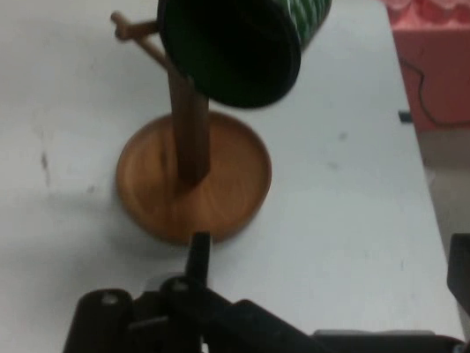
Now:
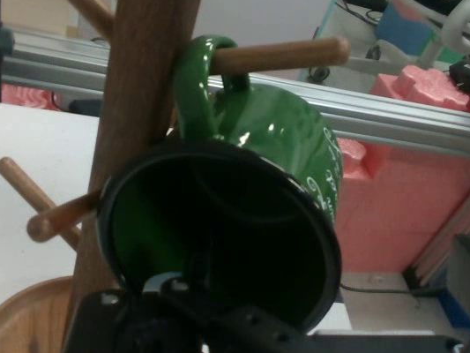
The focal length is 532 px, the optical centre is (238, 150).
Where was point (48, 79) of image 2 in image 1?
out of view
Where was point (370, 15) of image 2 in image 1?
out of view
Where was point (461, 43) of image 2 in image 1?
out of view
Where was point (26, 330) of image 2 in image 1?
[157, 144]
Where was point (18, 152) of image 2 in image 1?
hidden
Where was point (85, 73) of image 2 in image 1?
out of view
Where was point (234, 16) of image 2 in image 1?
out of view
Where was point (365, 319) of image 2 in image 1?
out of view
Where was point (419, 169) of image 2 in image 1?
out of view
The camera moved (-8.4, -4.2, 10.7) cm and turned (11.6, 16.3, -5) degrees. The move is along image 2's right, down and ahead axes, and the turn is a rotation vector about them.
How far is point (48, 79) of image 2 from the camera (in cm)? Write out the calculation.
Match in image 1: out of view, so can't triangulate
Depth ≈ 75.9 cm
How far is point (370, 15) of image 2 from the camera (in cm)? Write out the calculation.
Match in image 1: out of view, so can't triangulate
Depth ≈ 296.1 cm
